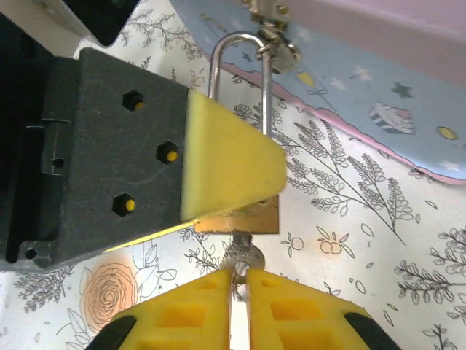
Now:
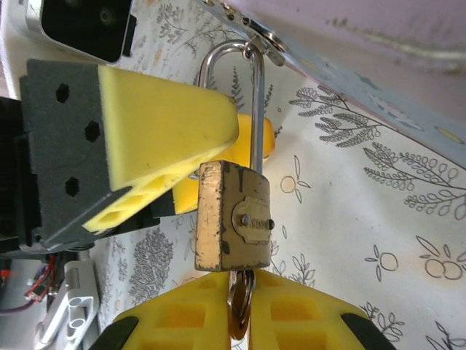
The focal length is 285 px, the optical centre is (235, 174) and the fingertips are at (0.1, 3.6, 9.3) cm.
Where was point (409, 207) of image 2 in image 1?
[313, 206]
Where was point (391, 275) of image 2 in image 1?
[298, 253]
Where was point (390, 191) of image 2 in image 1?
[302, 194]
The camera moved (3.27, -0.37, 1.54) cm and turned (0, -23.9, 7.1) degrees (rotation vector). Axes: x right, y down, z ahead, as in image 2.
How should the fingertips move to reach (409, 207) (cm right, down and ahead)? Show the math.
Same point in image 1: (313, 206)
Lens distortion: small
With the camera's turn undone = (313, 206) rotated by (0, 23.9, -7.1) degrees = (472, 193)
Shift in x = 472 - 409 = 63 px
Pixels from centre = 472 - 235 = 237 px
Depth = (focal length × move right - pixels from centre × move ahead) / shift = (285 × 3.27 - 237 × 1.54) / 63 = (931.95 - 364.98) / 63 = 566.97 / 63 = 9.0 cm
Right of the camera = (x - centre x) × depth / focal length = (409 - 235) × 9.0 / 285 = 5.5 cm
Down from the camera = (y - centre y) × depth / focal length = (207 - 174) × 9.0 / 285 = 1.0 cm
Offset = (right, down, depth) - fingertips = (5.5, 1.0, 9.0) - (0.1, 3.6, 9.3) = (5.4, -2.6, -0.3) cm
If I closed now, would that point be between the fingertips? no
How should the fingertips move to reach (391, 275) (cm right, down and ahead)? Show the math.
Same point in image 1: (298, 253)
Lens distortion: small
With the camera's turn undone = (298, 253) rotated by (0, 23.9, -7.1) degrees = (457, 252)
Shift in x = 457 - 391 = 66 px
Pixels from centre = 457 - 235 = 222 px
Depth = (focal length × move right - pixels from centre × move ahead) / shift = (285 × 3.27 - 222 × 1.54) / 66 = (931.95 - 341.88) / 66 = 590.07 / 66 = 8.9 cm
Right of the camera = (x - centre x) × depth / focal length = (391 - 235) × 8.9 / 285 = 4.9 cm
Down from the camera = (y - centre y) × depth / focal length = (275 - 174) × 8.9 / 285 = 3.2 cm
Offset = (right, down, depth) - fingertips = (4.9, 3.2, 8.9) - (0.1, 3.6, 9.3) = (4.8, -0.4, -0.4) cm
If I closed now, would that point be between the fingertips? maybe
